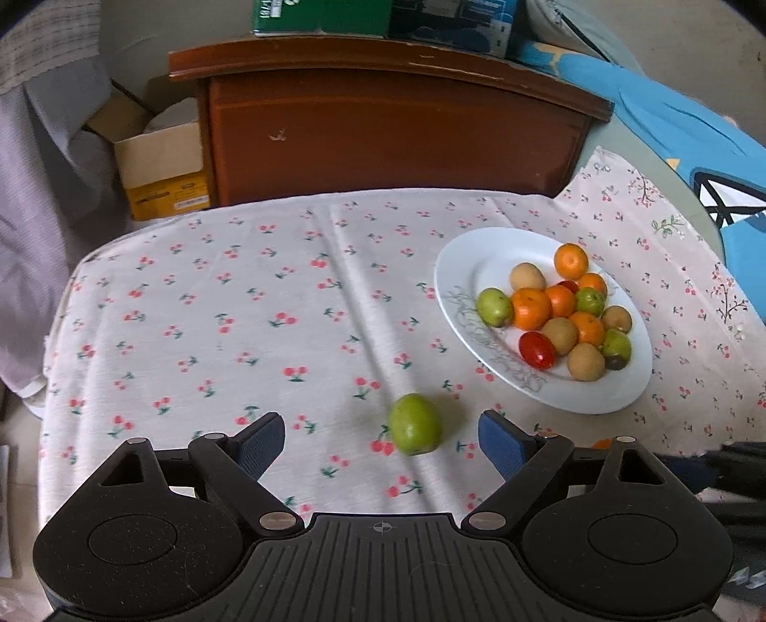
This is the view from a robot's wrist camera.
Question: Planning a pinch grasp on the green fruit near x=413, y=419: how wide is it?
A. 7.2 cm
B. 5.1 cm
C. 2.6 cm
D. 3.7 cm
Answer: C. 2.6 cm

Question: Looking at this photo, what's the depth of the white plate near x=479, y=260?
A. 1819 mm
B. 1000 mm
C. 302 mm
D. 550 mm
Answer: C. 302 mm

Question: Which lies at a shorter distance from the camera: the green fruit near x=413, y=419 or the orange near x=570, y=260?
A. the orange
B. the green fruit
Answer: B. the green fruit

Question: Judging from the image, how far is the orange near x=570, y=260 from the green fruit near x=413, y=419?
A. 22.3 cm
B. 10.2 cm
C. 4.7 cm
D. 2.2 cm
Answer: A. 22.3 cm

